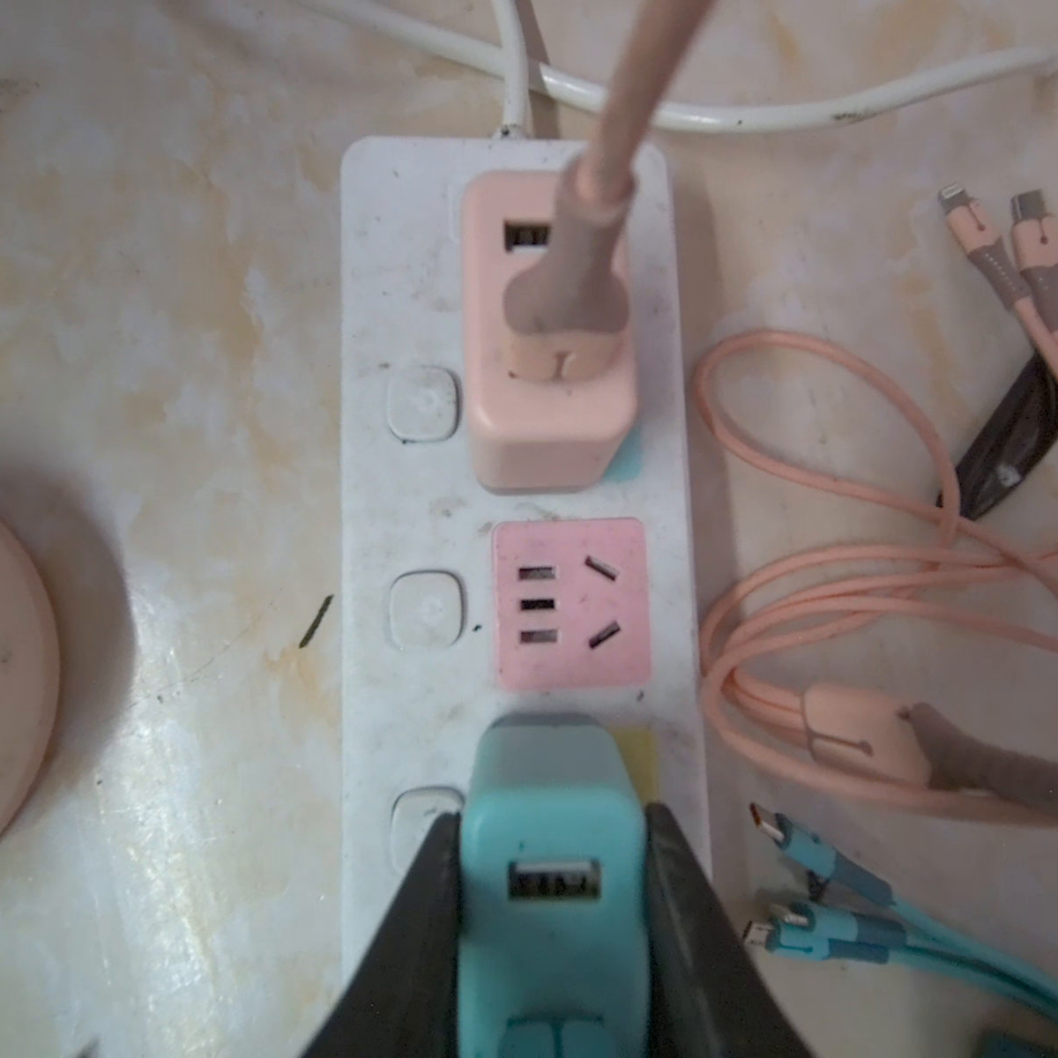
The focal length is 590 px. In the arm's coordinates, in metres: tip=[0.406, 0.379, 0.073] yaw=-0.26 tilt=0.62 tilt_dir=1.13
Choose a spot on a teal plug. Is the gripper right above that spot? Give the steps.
Teal plug: pixel (550, 824)
Spot straight below the gripper: (559, 846)
Gap right in the picture ≈ -0.003 m
Gap up in the picture ≈ 0.008 m
Picture right, in the arm's axes = (cos(yaw), sin(yaw)) = (cos(-0.26), sin(-0.26)) = (0.966, -0.257)
Picture up, in the arm's axes = (-sin(yaw), cos(yaw)) = (0.257, 0.966)
Move = gap right × picture right + gap up × picture up = -0.003 × (0.966, -0.257) + 0.008 × (0.257, 0.966) = (-0.001, 0.008) m
Target = tip + move = (0.406, 0.379) + (-0.001, 0.008) = (0.405, 0.387) m
Length of the move = √((-0.001)² + 0.008²) = 0.008 m
Lined up (within 0.02 m)? 0.008 < 0.02, so yes
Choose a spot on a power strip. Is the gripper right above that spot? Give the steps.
Power strip: pixel (427, 541)
Spot straight below the gripper: (559, 846)
Gap right in the picture ≈ -0.025 m
Gap up in the picture ≈ 0.048 m
Picture right, in the arm's axes = (cos(yaw), sin(yaw)) = (cos(-0.26), sin(-0.26)) = (0.966, -0.257)
Picture up, in the arm's axes = (-sin(yaw), cos(yaw)) = (0.257, 0.966)
Move = gap right × picture right + gap up × picture up = -0.025 × (0.966, -0.257) + 0.048 × (0.257, 0.966) = (-0.012, 0.053) m
Target = tip + move = (0.406, 0.379) + (-0.012, 0.053) = (0.394, 0.432) m
Length of the move = √((-0.012)² + 0.053²) = 0.054 m
Lined up (within 0.02 m)? 0.054 ≥ 0.02, so no
